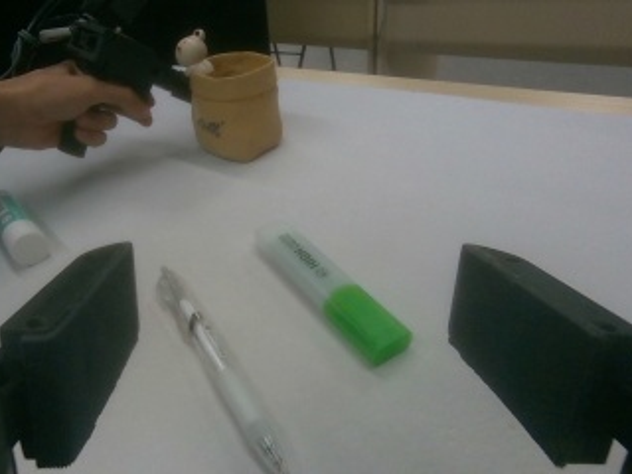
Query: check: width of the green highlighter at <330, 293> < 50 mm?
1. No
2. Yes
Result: 2.
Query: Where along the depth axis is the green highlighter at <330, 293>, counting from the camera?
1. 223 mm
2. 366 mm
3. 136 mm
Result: 1.
